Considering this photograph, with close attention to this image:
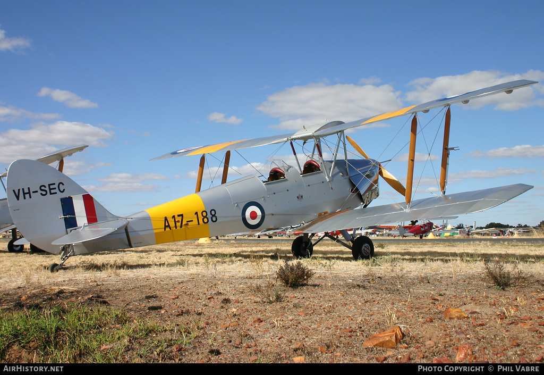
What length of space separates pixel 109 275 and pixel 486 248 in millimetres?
15619

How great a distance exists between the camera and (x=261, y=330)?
4.31m

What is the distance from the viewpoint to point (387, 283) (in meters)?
6.41

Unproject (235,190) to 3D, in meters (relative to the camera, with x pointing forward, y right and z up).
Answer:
(11.12, -1.06, -0.08)

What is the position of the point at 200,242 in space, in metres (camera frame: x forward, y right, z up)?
(28.50, -5.25, -4.02)

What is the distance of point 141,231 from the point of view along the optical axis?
9.97 metres

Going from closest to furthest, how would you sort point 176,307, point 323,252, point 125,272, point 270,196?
point 176,307 < point 125,272 < point 270,196 < point 323,252

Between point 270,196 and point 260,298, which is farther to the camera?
point 270,196

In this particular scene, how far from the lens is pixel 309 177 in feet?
39.9

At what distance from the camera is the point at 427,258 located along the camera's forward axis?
11219 mm

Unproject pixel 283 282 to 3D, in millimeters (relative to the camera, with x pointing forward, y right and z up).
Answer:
(6379, 196, -1563)

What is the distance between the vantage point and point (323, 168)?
12.4 metres

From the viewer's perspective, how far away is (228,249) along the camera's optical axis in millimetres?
18375

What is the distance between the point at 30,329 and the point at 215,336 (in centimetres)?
202

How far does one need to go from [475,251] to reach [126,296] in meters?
13.4

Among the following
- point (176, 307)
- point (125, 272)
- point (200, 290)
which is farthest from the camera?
point (125, 272)

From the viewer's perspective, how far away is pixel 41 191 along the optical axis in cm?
917

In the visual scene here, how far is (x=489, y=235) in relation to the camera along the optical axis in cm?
4469

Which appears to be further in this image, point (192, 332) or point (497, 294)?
point (497, 294)

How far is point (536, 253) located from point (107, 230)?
13696 mm

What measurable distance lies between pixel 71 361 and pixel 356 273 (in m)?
5.46

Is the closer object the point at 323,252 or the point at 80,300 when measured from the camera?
the point at 80,300

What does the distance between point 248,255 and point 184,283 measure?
663 cm
